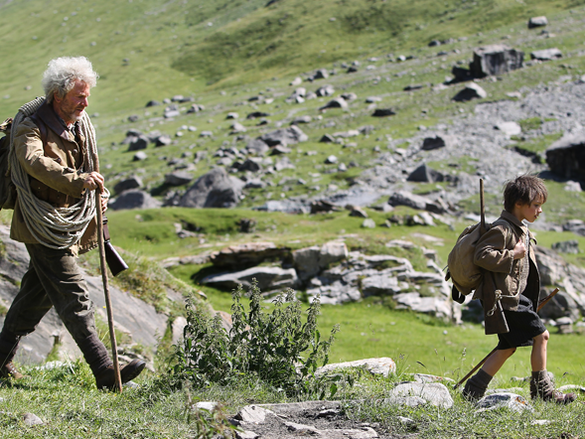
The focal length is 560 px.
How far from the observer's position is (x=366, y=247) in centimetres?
1778

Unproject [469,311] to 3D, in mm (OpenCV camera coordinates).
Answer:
(5339, 2773, 16808)

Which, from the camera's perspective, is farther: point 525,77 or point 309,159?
point 525,77

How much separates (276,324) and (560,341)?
1161 cm

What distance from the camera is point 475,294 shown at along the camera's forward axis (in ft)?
18.8

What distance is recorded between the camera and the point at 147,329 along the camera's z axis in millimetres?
9610

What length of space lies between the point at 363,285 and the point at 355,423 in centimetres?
1146

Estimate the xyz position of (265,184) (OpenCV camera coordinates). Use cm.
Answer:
(-185, -246, 3936)

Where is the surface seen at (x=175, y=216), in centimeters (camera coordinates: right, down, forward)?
(-486, -15, 2366)

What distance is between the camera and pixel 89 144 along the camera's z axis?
21.2 feet

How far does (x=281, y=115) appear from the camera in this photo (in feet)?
199

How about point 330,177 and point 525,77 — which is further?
point 525,77

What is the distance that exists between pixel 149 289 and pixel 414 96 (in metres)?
52.7

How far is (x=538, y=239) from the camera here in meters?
28.3

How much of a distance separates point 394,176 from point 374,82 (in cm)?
3302

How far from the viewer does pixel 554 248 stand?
1034 inches

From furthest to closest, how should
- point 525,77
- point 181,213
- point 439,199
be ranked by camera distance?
point 525,77 > point 439,199 > point 181,213

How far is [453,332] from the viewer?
14.8 metres

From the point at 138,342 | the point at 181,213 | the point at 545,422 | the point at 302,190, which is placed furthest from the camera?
the point at 302,190

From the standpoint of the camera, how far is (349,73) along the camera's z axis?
7905cm

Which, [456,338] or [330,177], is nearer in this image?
[456,338]

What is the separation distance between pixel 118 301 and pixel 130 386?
3.58 metres

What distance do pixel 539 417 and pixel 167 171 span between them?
44335 mm
